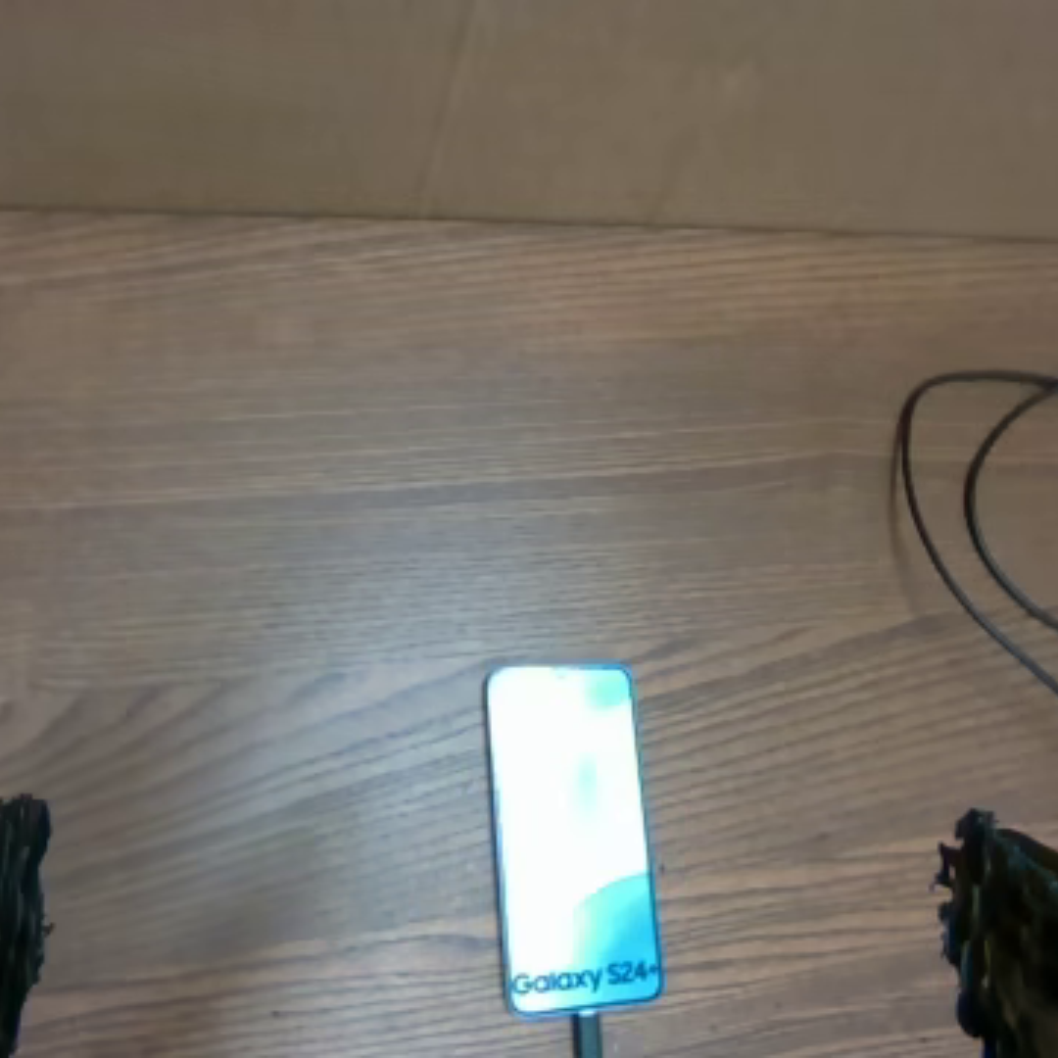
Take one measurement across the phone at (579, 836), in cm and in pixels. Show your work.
True size ~ 7.3 cm
Opposite edges: (498, 843), (644, 832)
Size in the image = sqrt((644 - 498)**2 + (843 - 832)**2) = 146 px
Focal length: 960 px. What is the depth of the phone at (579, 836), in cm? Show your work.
Depth = focal length * true size / size in the image = 960 * 7.3 / 146 = 48.0 cm
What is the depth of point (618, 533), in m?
0.521
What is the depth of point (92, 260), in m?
0.496
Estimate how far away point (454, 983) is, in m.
0.433
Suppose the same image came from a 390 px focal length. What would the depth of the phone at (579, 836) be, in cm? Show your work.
Depth = focal length * true size / size in the image = 390 * 7.3 / 146 = 19.5 cm
